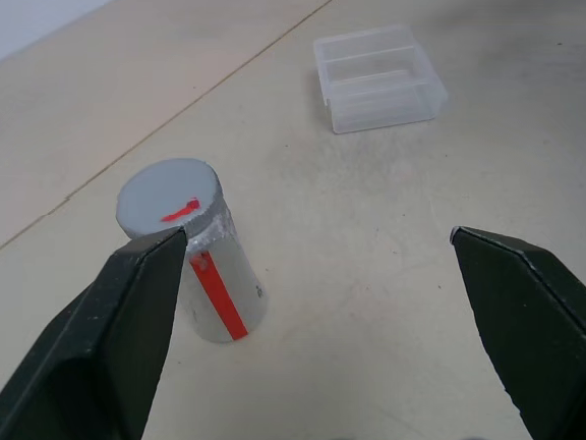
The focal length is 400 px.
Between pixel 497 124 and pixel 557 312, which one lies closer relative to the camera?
pixel 557 312

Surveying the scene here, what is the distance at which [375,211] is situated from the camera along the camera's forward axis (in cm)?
28.2

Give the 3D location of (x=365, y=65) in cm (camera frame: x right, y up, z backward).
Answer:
(7.2, 15.4, -39.8)

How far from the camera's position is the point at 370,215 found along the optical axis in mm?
281

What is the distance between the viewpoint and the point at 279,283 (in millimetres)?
256

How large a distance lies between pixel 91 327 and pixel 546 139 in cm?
33.6

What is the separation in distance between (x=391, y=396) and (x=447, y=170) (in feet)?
0.559

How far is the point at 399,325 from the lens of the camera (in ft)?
0.742

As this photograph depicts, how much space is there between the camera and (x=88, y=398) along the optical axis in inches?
2.36

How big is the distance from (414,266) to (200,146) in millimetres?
214

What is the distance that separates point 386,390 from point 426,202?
0.134 meters

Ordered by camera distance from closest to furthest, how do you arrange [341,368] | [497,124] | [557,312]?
[557,312] < [341,368] < [497,124]

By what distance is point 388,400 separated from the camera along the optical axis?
200 mm

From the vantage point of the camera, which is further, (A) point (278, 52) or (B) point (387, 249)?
(A) point (278, 52)

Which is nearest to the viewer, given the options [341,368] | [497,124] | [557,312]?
[557,312]

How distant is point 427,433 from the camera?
0.619 ft

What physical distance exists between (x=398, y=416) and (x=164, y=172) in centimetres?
16.1

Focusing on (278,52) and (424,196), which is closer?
(424,196)

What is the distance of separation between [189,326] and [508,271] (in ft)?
0.664

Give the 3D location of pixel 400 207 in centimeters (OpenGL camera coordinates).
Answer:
(7.5, 0.9, -28.2)

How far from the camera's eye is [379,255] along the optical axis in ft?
0.850

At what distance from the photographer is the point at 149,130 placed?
15.23 inches

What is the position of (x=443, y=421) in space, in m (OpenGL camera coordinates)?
(0.072, -0.096, -0.191)
